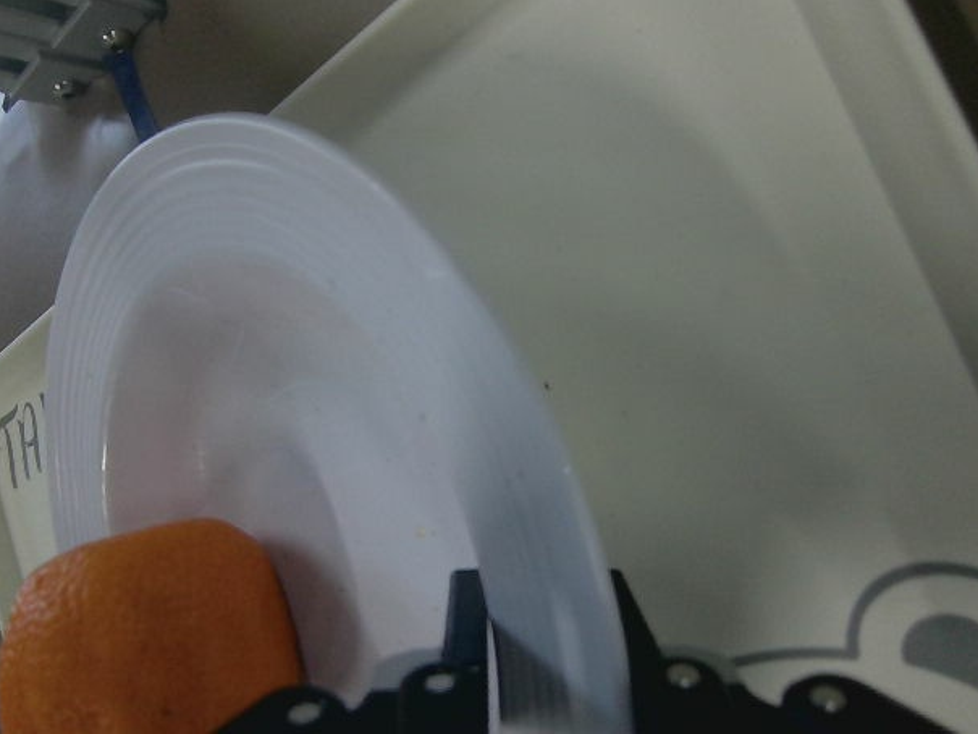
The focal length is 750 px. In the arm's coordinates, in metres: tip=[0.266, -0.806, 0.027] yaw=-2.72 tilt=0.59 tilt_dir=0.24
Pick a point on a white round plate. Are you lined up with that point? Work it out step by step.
White round plate: at (277, 362)
Where the gripper would land: (587, 583)
Offset right in the picture ≈ -0.085 m
Offset up in the picture ≈ 0.053 m
Picture right, in the arm's axes = (cos(yaw), sin(yaw)) = (cos(-2.72), sin(-2.72)) = (-0.912, -0.409)
Picture up, in the arm's axes = (-sin(yaw), cos(yaw)) = (0.409, -0.912)
Move = offset right × picture right + offset up × picture up = -0.085 × (-0.912, -0.409) + 0.053 × (0.409, -0.912) = (0.099, -0.014) m
Goal = tip + move = (0.266, -0.806) + (0.099, -0.014) = (0.365, -0.820) m
Distance to move = √(0.099² + (-0.014)²) = 0.100 m
Lined up (within 0.02 m)? 0.100 ≥ 0.02, so no
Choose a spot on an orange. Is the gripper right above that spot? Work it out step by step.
Orange: at (155, 629)
Where the gripper would land: (587, 583)
Offset right in the picture ≈ -0.091 m
Offset up in the picture ≈ -0.012 m
Picture right, in the arm's axes = (cos(yaw), sin(yaw)) = (cos(-2.72), sin(-2.72)) = (-0.912, -0.409)
Picture up, in the arm's axes = (-sin(yaw), cos(yaw)) = (0.409, -0.912)
Move = offset right × picture right + offset up × picture up = -0.091 × (-0.912, -0.409) + (-0.012) × (0.409, -0.912) = (0.078, 0.048) m
Goal = tip + move = (0.266, -0.806) + (0.078, 0.048) = (0.344, -0.758) m
Distance to move = √(0.078² + 0.048²) = 0.092 m
Lined up (within 0.02 m)? 0.092 ≥ 0.02, so no
